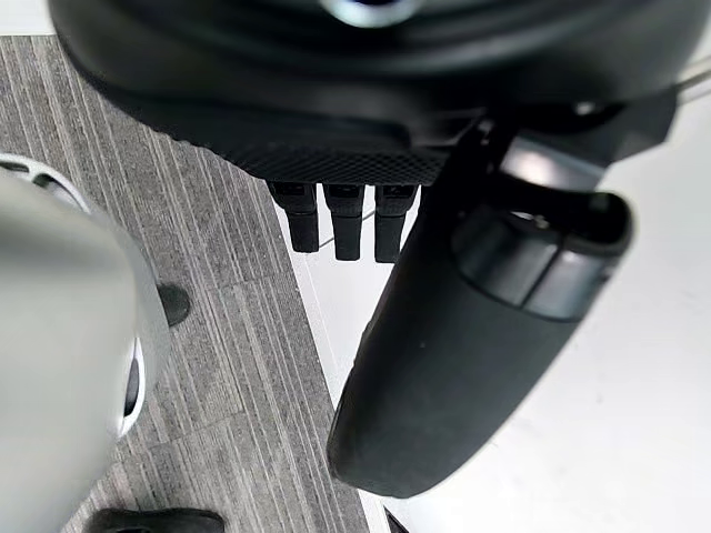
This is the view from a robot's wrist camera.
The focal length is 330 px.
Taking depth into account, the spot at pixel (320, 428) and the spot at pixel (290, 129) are 650 millimeters apart.
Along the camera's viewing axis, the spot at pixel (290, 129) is 56 millimeters out.
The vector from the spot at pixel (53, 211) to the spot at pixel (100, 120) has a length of 528 millimeters.
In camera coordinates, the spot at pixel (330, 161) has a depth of 75 millimeters.
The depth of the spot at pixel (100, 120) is 508 millimeters.
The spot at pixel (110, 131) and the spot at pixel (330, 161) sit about 625 millimeters from each other.
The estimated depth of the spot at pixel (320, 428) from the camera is 625 millimeters.
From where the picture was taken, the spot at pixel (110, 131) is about 513 millimeters away.
